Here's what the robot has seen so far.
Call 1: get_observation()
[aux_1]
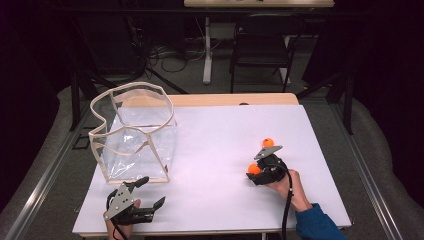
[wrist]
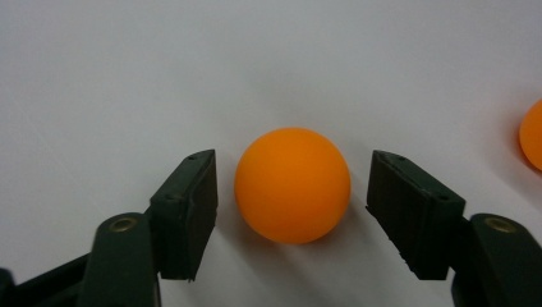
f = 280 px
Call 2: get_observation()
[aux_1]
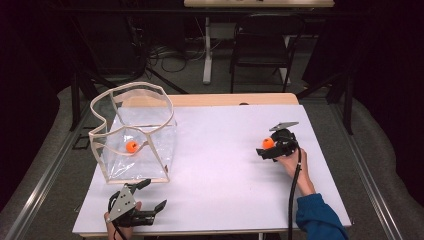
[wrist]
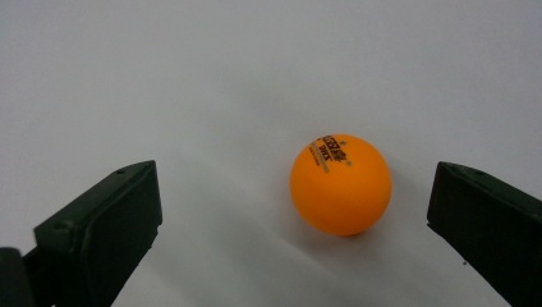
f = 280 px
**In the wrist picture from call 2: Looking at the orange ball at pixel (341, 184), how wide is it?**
38 millimetres

